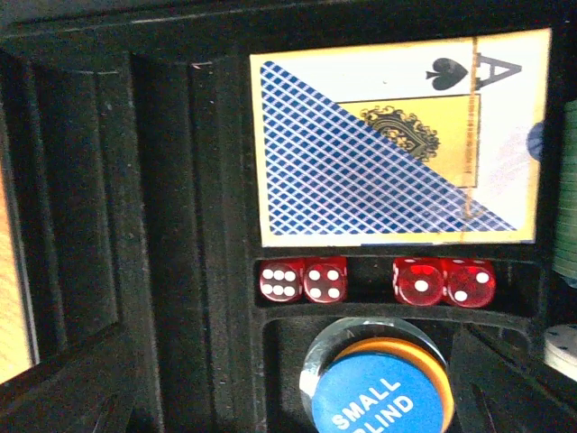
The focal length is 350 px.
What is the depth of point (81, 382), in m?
0.069
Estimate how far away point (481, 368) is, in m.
0.077
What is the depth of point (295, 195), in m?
0.121
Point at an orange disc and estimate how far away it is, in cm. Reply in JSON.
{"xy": [403, 349], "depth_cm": 13.2}
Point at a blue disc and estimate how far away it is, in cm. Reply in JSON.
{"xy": [371, 391], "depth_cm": 13.3}
